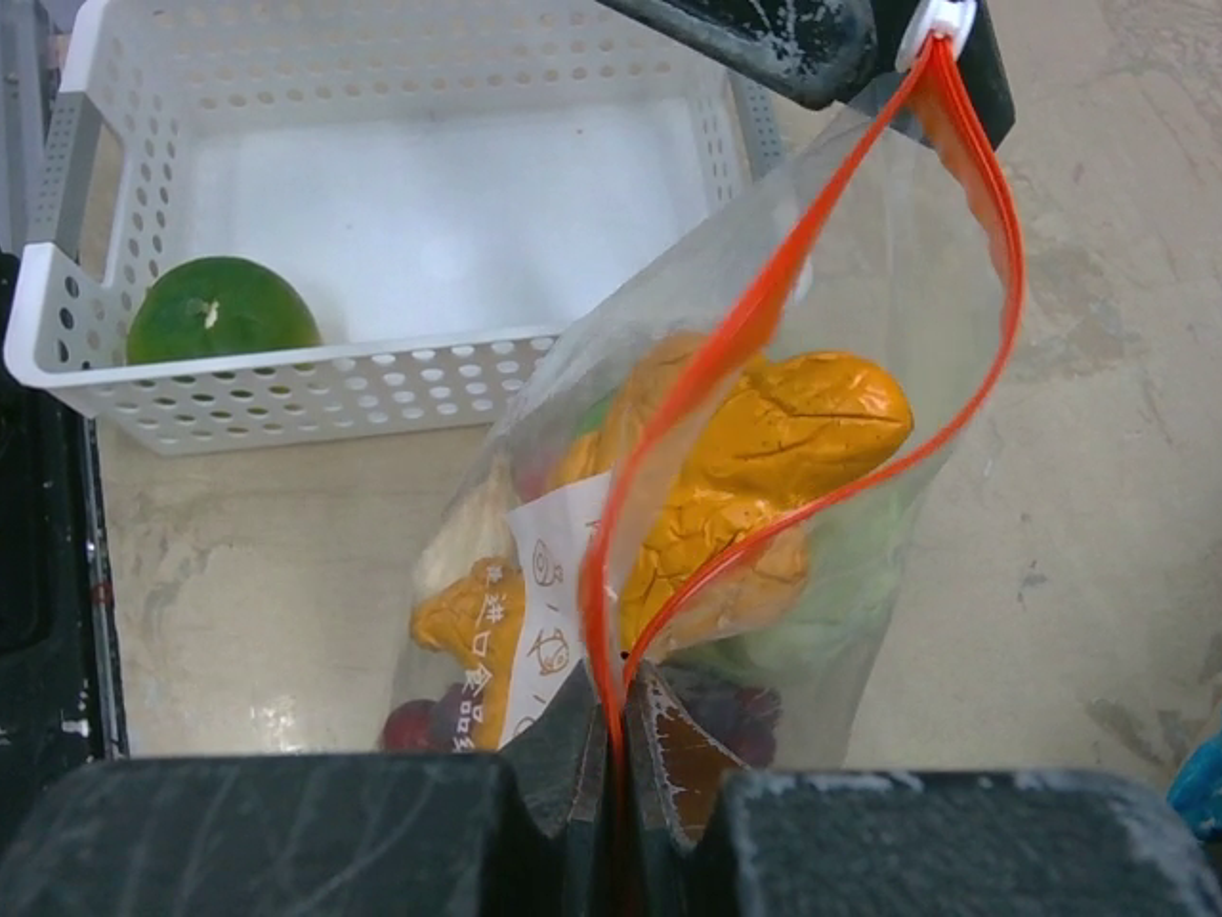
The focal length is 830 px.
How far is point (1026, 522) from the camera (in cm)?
36.4
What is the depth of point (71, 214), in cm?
32.6
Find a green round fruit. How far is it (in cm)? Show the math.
Location: (220, 310)
Edges: (138, 313), (299, 299)
Span in the image = sqrt((299 - 138)^2 + (313 - 299)^2) = 162 px
Real span: about 6.3 cm
Depth = focal length * real span / span in the image = 830 * 6.3 / 162 = 32.3 cm
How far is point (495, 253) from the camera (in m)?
0.416
